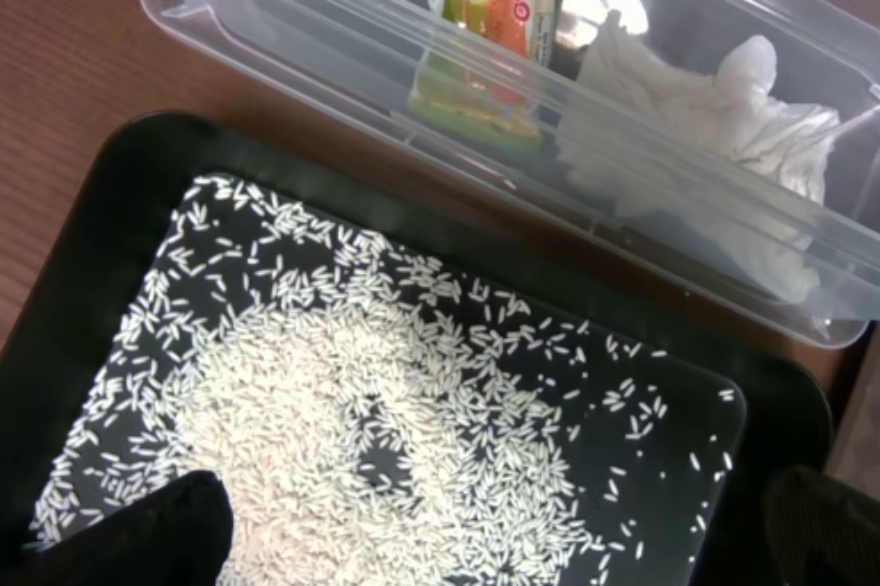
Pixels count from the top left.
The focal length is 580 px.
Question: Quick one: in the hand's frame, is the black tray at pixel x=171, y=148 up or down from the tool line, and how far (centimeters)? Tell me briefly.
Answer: A correction of 2.8 centimetres up.

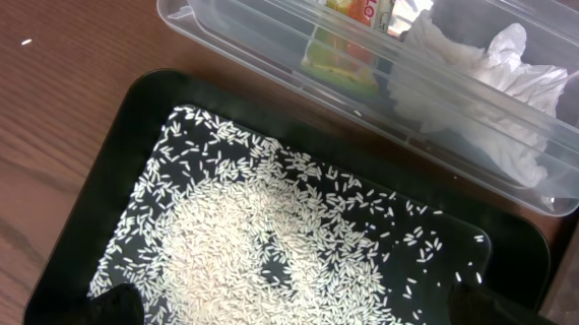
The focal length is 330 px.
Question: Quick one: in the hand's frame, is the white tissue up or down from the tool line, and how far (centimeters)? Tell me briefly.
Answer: A correction of 3.9 centimetres up.

